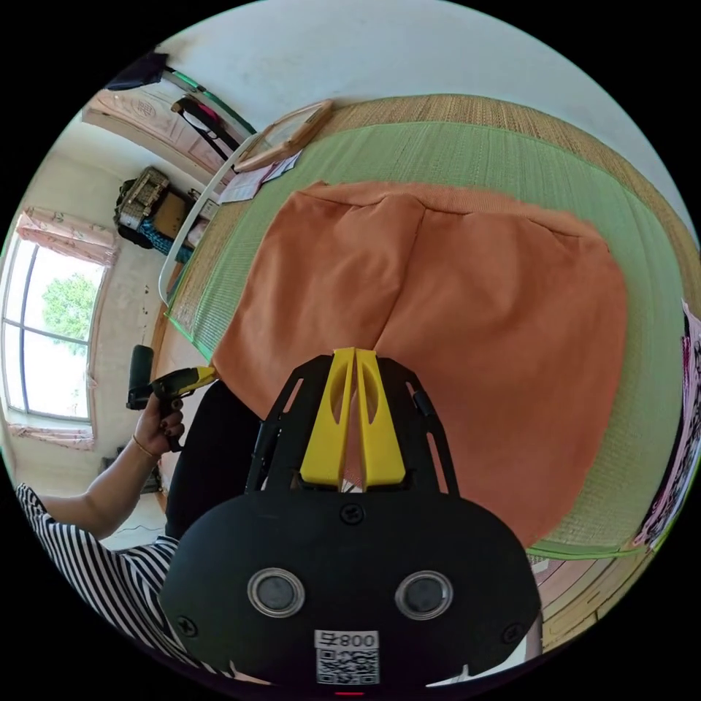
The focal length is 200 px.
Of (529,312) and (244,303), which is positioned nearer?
(529,312)

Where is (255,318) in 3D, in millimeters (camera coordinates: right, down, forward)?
(-152, -58, 295)

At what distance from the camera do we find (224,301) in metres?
0.414

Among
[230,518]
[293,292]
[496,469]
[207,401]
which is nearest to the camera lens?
[230,518]

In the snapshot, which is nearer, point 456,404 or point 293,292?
point 456,404

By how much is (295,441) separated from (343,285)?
0.206 m

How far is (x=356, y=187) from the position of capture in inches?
10.36

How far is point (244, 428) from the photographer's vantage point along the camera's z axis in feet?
1.078

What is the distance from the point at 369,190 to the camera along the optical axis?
252 millimetres

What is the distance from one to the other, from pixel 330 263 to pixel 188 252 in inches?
89.79

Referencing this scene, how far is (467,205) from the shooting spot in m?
0.189

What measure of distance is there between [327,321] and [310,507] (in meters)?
0.208

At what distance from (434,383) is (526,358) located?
0.091 metres

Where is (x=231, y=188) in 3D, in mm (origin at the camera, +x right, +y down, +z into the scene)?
(-466, -640, 541)

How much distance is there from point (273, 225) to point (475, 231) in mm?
322

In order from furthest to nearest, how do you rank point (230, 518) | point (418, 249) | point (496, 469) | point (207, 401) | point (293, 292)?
point (207, 401) → point (293, 292) → point (418, 249) → point (496, 469) → point (230, 518)

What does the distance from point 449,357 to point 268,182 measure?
693 millimetres

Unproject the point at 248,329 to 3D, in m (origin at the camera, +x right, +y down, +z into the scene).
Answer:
(-0.166, -0.041, 0.298)

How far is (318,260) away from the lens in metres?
0.275

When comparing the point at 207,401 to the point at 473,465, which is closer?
the point at 473,465

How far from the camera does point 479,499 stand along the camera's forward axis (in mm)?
142

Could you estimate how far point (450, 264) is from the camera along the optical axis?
19.2cm

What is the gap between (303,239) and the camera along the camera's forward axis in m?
0.293
